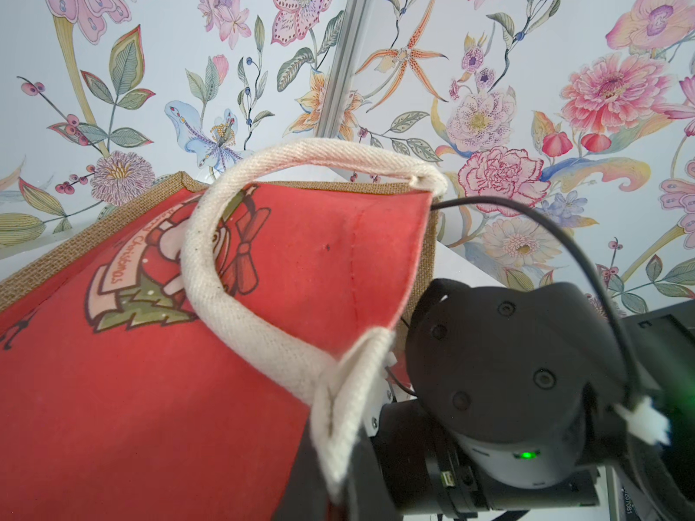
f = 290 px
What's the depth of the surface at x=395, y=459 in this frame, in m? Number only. 0.165
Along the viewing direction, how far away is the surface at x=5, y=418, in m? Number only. 0.113
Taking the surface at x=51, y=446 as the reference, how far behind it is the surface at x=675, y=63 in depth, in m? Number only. 0.313
